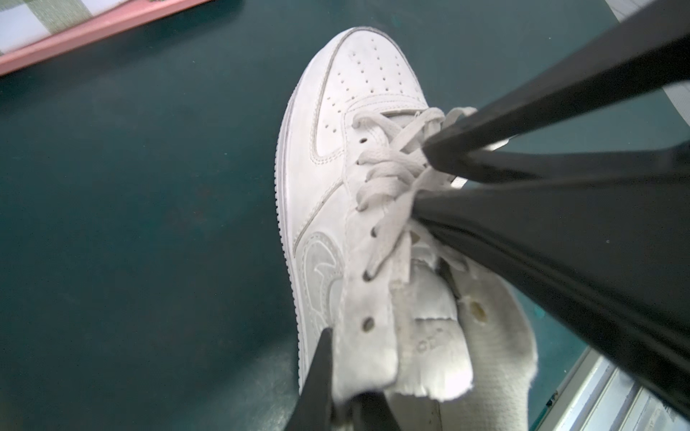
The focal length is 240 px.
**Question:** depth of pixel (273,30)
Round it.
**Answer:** 19 centimeters

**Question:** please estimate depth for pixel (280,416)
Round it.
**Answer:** 14 centimeters

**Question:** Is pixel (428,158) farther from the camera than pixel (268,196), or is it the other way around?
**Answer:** pixel (268,196)

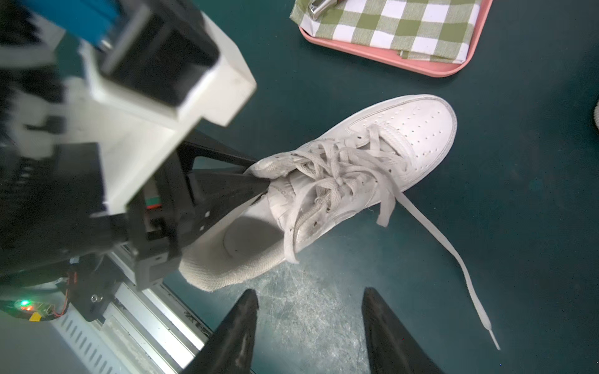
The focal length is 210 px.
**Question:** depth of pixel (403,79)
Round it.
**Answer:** 27 centimeters

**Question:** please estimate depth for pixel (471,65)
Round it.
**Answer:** 25 centimeters

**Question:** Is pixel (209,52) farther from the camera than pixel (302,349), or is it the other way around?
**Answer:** pixel (302,349)

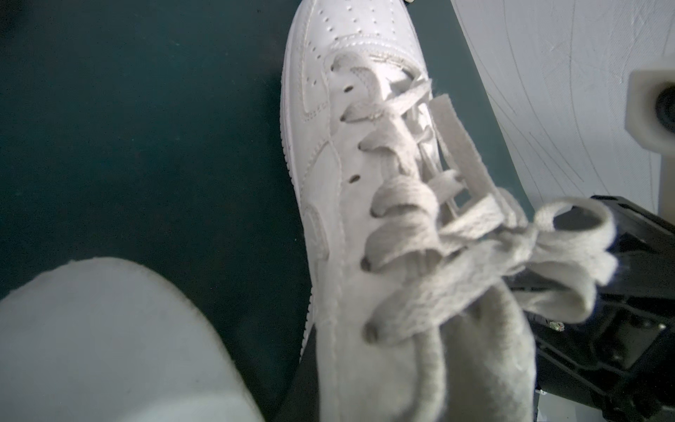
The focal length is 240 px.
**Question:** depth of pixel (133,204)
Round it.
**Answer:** 11 centimeters

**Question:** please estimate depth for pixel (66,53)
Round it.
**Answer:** 10 centimeters

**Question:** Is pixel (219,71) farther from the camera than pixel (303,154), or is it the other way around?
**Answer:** pixel (219,71)

